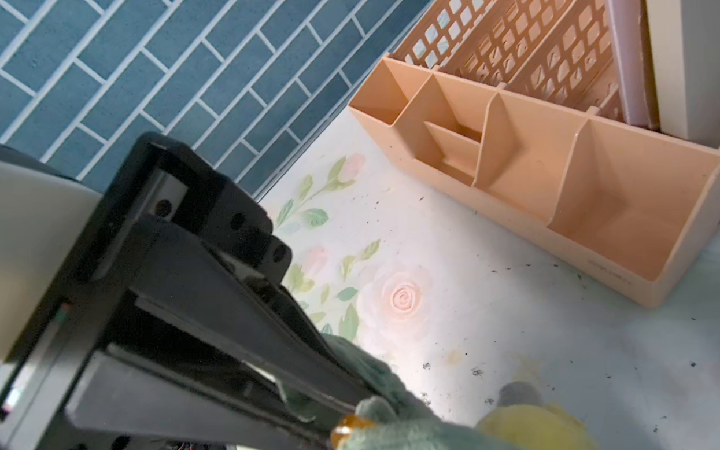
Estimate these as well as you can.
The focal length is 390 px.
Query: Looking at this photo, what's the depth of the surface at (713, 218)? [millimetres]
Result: From the lens, the surface at (713, 218) is about 242 mm away.
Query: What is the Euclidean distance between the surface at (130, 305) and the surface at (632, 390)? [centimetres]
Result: A straight line from the surface at (130, 305) to the surface at (632, 390) would be 30.0 cm long.
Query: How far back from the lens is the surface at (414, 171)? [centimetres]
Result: The z-distance from the camera to the surface at (414, 171) is 43.7 cm.
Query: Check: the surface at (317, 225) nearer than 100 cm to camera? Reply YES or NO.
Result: YES
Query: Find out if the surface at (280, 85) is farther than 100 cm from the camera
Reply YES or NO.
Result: NO
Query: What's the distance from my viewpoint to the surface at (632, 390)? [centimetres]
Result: The surface at (632, 390) is at a depth of 24.7 cm.
